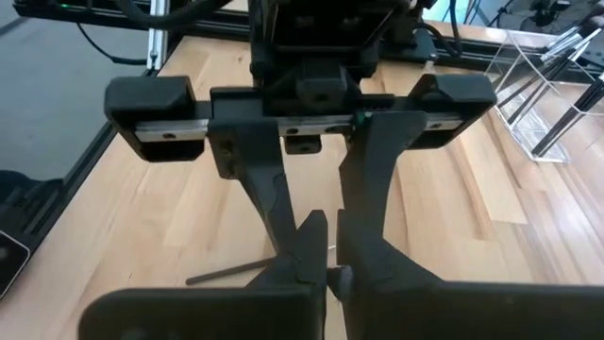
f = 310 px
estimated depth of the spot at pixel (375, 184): 13.7 centimetres
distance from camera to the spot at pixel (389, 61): 51.2 centimetres
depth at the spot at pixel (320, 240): 8.0 centimetres
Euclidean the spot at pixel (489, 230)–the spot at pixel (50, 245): 42.1 centimetres
